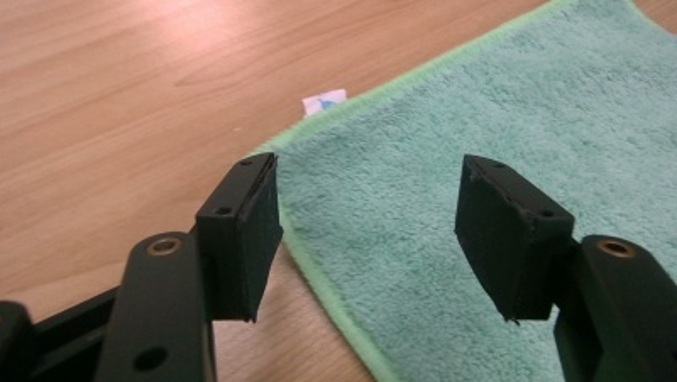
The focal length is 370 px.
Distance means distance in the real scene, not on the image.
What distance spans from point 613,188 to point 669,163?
3.6 centimetres

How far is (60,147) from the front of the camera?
14.8cm

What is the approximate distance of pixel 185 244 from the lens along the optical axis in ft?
0.24

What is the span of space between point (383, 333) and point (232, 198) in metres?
0.07

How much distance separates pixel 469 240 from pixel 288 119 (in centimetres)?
9.8

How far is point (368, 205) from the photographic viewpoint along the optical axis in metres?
0.14

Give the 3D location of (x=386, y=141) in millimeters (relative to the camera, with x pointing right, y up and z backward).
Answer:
(21, 22, -159)

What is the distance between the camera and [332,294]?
0.13 metres

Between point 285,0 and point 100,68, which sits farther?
point 285,0

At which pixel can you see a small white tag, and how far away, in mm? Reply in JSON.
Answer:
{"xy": [325, 103], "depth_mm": 166}

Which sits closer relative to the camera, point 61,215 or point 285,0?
point 61,215

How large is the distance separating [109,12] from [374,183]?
16.2cm

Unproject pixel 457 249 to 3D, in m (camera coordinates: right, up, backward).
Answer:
(0.046, -0.022, -0.139)

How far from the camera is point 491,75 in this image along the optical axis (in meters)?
0.18

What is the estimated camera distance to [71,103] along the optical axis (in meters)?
0.16

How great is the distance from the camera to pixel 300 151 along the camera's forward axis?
15.1cm

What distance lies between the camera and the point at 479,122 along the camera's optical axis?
0.549 ft

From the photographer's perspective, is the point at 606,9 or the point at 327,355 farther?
the point at 606,9
